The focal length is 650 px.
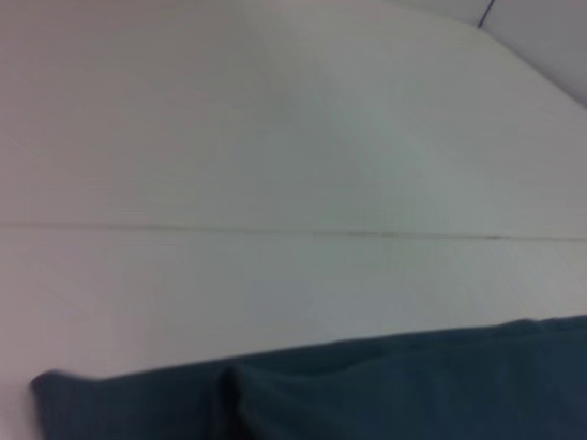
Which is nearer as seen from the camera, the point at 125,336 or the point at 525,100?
the point at 125,336

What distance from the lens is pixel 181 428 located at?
26.9 cm

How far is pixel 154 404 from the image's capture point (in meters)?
0.274

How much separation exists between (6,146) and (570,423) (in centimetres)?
35.9

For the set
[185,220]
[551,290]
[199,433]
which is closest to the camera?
[199,433]

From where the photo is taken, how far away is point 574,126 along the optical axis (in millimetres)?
884

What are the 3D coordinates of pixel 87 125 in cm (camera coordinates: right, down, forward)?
(-13.5, -6.2, 43.5)

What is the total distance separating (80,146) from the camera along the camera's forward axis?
41.4 centimetres

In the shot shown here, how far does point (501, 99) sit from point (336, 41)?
239 millimetres

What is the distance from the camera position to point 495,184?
62.0 cm

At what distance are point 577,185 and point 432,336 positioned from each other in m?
0.402

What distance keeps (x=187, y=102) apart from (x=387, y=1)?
2.056ft

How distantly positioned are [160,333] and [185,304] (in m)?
0.026

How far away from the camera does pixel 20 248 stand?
32.4cm

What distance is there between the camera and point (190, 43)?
0.615m

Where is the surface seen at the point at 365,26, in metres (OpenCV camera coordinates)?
(0.098, -0.263, 0.892)

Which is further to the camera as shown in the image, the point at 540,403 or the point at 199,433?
the point at 540,403

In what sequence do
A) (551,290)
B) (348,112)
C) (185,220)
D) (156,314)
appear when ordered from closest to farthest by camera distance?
(156,314), (185,220), (551,290), (348,112)

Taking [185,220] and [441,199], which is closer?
[185,220]

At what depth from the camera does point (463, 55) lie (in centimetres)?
96.3

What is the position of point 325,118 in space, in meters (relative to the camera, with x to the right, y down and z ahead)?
(0.029, -0.092, 0.593)

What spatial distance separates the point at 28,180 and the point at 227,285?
0.125 metres

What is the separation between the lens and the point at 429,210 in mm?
522
